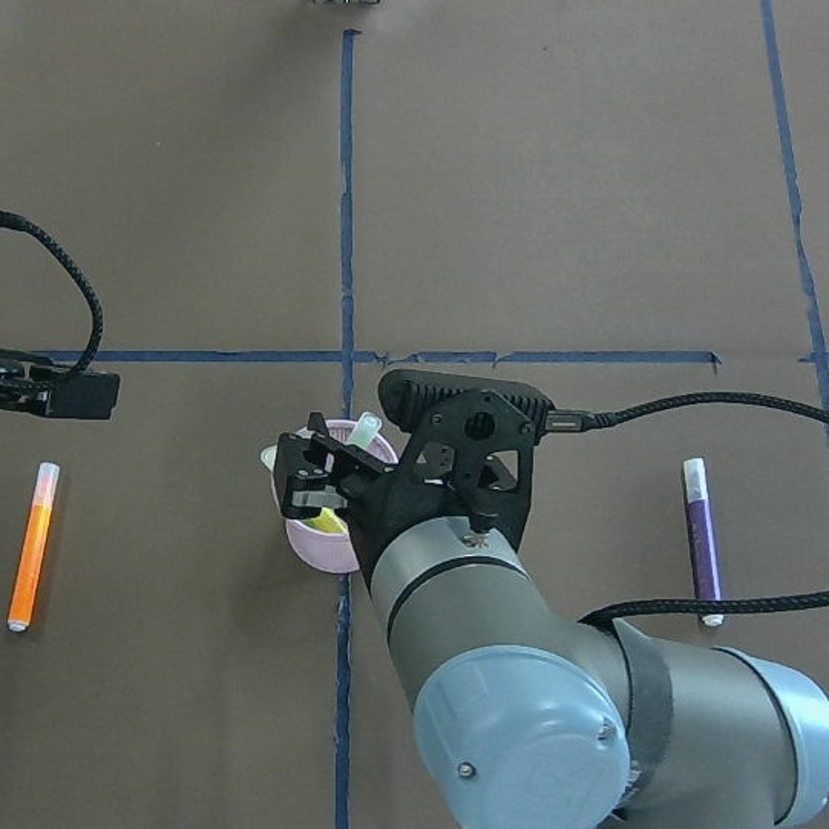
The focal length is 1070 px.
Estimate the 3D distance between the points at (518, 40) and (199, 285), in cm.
39.4
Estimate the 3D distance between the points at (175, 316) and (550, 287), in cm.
32.3
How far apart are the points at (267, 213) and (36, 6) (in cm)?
32.7
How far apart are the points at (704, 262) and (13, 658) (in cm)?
65.9
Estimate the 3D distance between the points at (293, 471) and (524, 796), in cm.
24.6
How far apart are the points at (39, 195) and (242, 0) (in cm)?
28.3
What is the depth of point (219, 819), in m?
0.77
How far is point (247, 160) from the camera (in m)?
0.97
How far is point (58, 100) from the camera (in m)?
0.99
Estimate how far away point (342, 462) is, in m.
0.62
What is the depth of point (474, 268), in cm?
93.1
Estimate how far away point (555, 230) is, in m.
0.94
